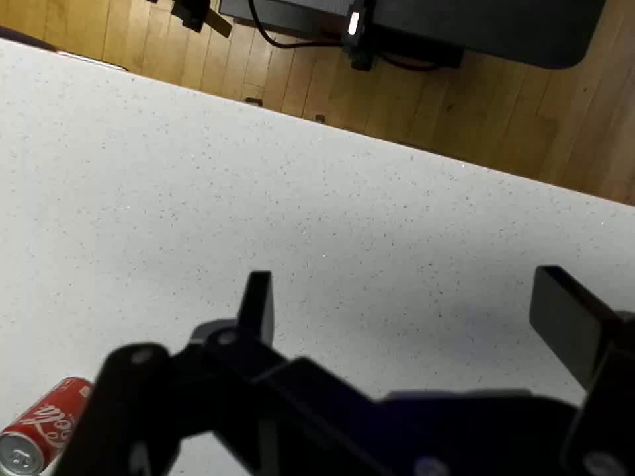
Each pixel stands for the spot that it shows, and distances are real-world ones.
Euclidean distance the spot at pixel (634,107) to the spot at pixel (325,327): 3.7 feet
the spot at pixel (154,59) distance to camera: 4.3 feet
depth of the spot at pixel (634,107): 4.0 feet
distance from camera to the spot at pixel (452,112): 4.1 feet
further back: the spot at pixel (455,113) or the spot at pixel (564,204): The spot at pixel (455,113)
the spot at pixel (325,327) depth estimate: 1.7 feet
